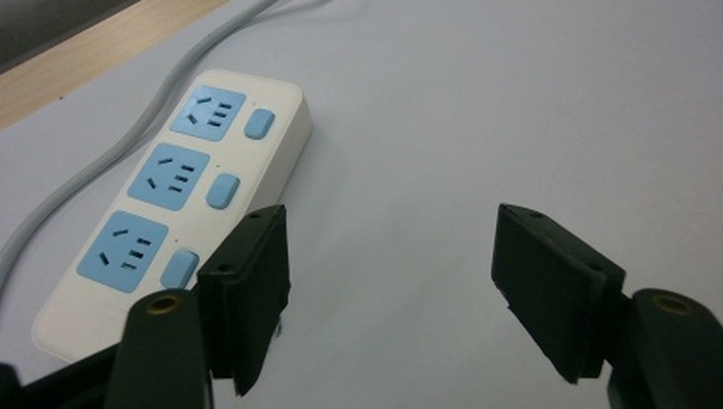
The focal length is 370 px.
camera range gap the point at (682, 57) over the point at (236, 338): 16.3 cm
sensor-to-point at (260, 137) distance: 19.4 cm
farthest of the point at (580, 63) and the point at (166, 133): the point at (580, 63)
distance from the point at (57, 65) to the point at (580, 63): 41.2 cm
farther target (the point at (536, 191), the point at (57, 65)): the point at (57, 65)
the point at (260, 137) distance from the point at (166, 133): 5.5 cm
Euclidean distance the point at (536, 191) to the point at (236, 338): 17.8 cm
